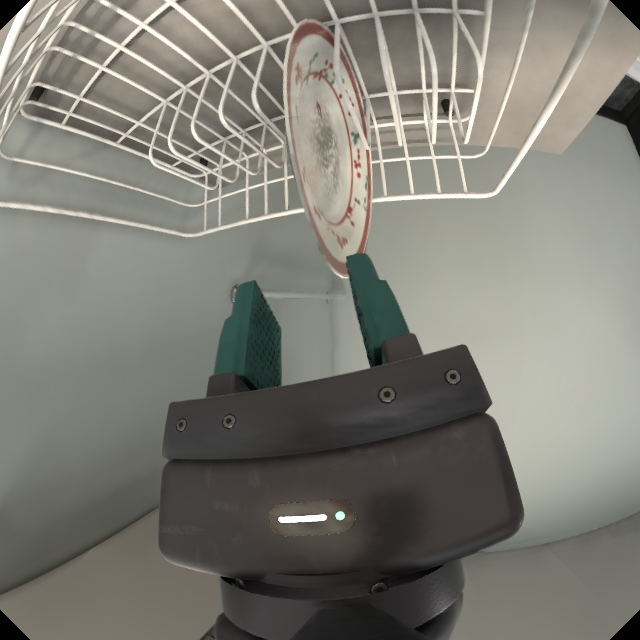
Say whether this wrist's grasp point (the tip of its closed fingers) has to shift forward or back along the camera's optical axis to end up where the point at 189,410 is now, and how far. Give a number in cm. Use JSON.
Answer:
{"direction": "back", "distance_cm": 6.0}

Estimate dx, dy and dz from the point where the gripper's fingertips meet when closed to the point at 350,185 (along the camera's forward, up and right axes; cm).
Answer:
(8.9, 11.4, 3.4)

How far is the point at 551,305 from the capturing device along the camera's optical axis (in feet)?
2.520

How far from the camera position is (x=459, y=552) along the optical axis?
0.032 m

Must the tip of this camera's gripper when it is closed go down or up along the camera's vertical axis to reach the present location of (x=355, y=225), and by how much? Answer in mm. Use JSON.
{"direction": "up", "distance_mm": 72}

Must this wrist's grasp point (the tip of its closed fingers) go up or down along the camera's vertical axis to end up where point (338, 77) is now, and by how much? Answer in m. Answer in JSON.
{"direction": "up", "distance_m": 0.138}

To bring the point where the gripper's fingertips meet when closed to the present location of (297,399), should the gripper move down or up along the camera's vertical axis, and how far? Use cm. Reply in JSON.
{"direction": "down", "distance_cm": 3.3}

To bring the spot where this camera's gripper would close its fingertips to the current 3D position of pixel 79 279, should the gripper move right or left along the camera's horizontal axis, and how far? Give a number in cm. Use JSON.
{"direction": "left", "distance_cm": 27.9}

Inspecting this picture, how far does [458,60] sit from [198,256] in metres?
0.461

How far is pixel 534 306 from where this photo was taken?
2.624 ft

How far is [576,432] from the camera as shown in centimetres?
71.3

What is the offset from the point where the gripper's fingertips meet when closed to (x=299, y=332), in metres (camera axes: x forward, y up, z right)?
(0.665, -0.050, -0.058)

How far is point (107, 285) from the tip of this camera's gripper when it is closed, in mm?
292

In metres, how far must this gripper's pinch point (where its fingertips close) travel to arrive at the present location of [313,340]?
0.776

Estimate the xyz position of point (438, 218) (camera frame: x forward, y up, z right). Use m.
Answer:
(0.920, 0.409, 0.478)

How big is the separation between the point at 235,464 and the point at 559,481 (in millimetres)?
1620

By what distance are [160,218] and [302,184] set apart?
0.333 metres

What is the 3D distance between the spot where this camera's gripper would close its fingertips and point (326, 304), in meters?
0.903

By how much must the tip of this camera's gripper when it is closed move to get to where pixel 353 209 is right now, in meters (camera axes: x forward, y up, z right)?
(0.091, 0.089, 0.036)

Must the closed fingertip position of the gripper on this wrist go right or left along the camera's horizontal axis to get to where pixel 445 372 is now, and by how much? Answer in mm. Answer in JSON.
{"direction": "right", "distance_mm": 37}
